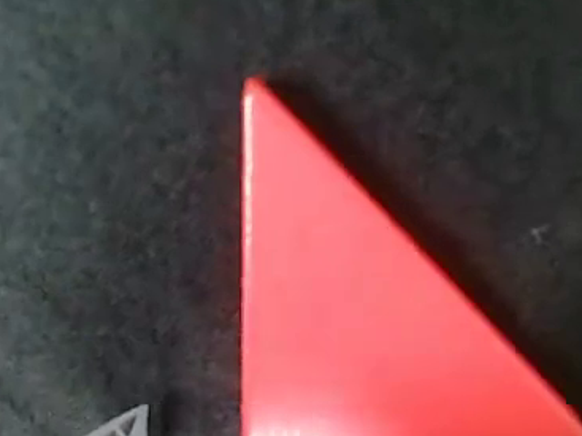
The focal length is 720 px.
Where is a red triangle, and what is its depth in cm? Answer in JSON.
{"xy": [395, 416], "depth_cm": 10.1}
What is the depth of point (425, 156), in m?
0.091
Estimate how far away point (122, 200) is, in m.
0.099
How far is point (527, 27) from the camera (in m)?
0.084
